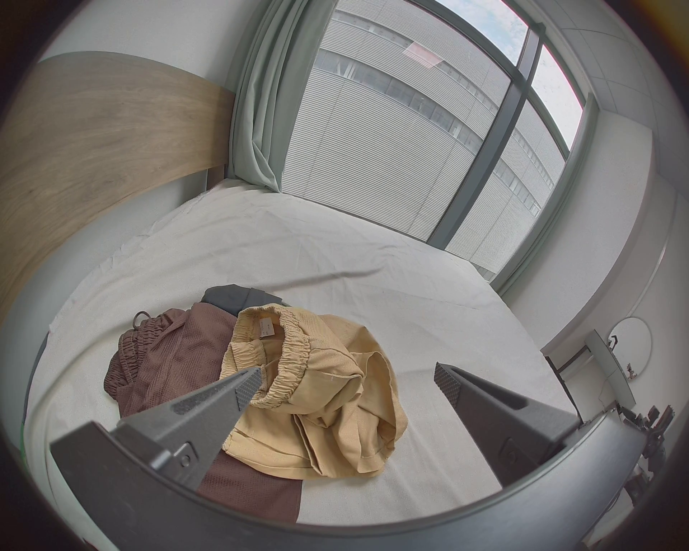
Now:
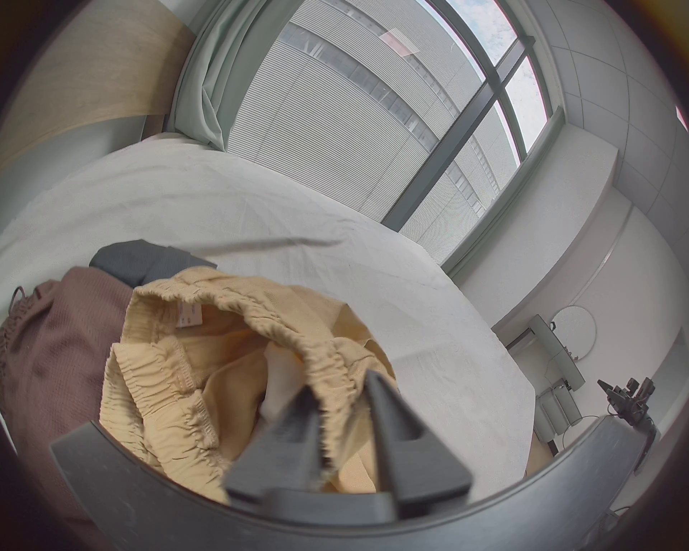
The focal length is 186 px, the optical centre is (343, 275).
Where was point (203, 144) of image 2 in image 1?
[261, 188]
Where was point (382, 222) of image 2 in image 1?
[428, 241]
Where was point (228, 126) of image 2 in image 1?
[280, 168]
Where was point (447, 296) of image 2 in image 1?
[487, 315]
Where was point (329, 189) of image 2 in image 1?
[373, 215]
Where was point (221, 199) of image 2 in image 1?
[281, 243]
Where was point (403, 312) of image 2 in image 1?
[429, 333]
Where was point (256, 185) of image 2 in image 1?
[307, 225]
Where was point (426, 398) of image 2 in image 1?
[433, 406]
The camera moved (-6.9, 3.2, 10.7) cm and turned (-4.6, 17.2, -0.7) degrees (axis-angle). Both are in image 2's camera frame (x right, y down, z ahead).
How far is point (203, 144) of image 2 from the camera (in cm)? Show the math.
Same point in image 1: (261, 188)
Lens distortion: too large to triangulate
Depth by eye ≈ 59.0 cm
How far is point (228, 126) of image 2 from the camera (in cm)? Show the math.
Same point in image 1: (280, 168)
Lens distortion: too large to triangulate
Depth by eye ≈ 62.8 cm
